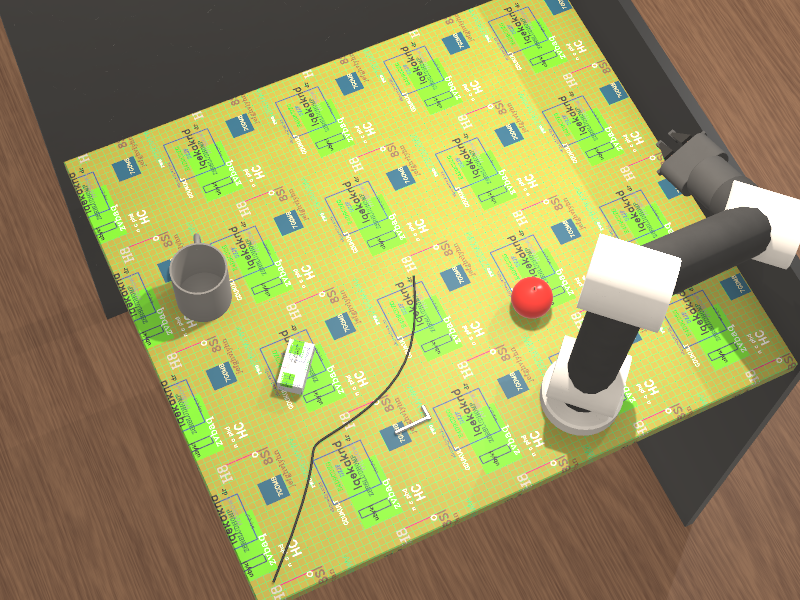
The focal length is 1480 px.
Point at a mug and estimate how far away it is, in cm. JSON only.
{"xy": [201, 281], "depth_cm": 245.2}
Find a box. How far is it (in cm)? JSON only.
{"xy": [295, 366], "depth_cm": 236.6}
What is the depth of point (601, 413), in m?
2.30
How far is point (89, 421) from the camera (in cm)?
331.0
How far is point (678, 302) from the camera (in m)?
2.47
